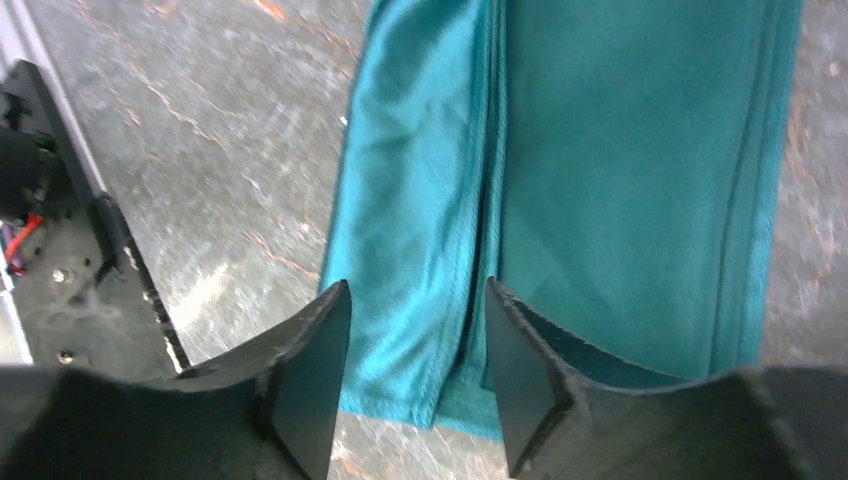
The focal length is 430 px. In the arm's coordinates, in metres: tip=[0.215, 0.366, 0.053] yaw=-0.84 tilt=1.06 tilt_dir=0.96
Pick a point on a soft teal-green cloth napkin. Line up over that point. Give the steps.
Soft teal-green cloth napkin: pixel (560, 159)
Spot straight below the gripper: (453, 291)
Offset right in the picture ≈ 0.047 m
Offset up in the picture ≈ 0.054 m
Picture right, in the arm's axes = (cos(yaw), sin(yaw)) = (cos(-0.84), sin(-0.84)) = (0.667, -0.745)
Picture up, in the arm's axes = (-sin(yaw), cos(yaw)) = (0.745, 0.667)
Move = offset right · picture right + offset up · picture up = 0.047 · (0.667, -0.745) + 0.054 · (0.745, 0.667) = (0.072, 0.001) m
Goal = tip + move = (0.215, 0.366) + (0.072, 0.001) = (0.287, 0.367) m
Length of the move = √(0.072² + 0.001²) = 0.072 m
Lined up before the move (within 0.02 m)? 0.072 ≥ 0.02, so no
